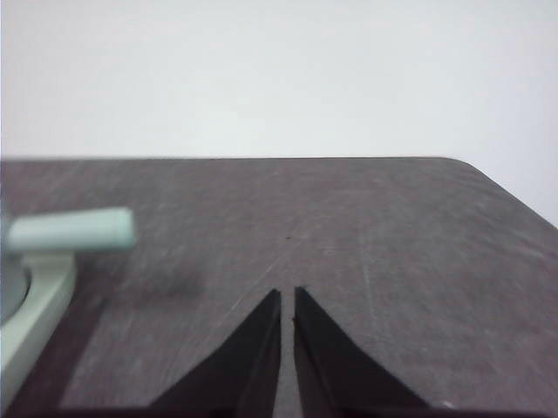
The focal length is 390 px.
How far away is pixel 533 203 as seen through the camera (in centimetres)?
85.2

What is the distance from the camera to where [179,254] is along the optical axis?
451mm

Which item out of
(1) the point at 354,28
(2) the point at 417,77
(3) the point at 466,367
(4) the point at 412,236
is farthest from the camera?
(2) the point at 417,77

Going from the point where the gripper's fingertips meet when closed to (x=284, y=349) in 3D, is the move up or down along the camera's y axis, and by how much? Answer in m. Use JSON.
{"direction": "down", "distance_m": 0.092}

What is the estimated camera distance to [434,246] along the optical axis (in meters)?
0.50

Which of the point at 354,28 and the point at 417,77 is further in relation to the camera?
the point at 417,77

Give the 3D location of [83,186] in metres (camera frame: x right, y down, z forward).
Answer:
(-0.306, -0.032, 0.598)

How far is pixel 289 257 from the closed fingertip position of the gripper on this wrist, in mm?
337

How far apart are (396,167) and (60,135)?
605 millimetres

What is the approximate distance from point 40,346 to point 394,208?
0.46m

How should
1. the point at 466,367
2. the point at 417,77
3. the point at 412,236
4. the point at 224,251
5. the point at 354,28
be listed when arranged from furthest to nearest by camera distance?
the point at 417,77
the point at 354,28
the point at 412,236
the point at 224,251
the point at 466,367

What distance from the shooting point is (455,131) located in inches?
30.23

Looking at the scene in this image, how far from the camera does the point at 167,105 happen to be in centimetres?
69.3

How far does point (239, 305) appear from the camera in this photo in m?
0.38

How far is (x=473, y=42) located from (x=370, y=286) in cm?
52.6

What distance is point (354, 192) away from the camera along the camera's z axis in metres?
0.63

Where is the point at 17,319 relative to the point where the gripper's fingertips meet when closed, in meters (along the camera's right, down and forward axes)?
(-0.189, 0.049, 0.153)

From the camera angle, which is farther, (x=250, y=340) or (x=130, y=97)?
(x=130, y=97)

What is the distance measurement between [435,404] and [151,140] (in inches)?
24.09

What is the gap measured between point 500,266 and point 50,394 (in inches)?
18.24

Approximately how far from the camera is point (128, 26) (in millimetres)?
635

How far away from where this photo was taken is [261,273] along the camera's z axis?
42.7cm

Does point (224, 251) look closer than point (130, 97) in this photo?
Yes

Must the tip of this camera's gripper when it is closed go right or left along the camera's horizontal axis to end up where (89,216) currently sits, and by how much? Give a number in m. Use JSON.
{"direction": "left", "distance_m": 0.142}

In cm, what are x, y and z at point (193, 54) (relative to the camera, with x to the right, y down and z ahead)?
(-15.6, -25.8, 66.2)

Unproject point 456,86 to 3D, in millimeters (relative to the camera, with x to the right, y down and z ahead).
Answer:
(314, -224, 729)

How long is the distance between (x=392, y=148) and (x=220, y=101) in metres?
0.34
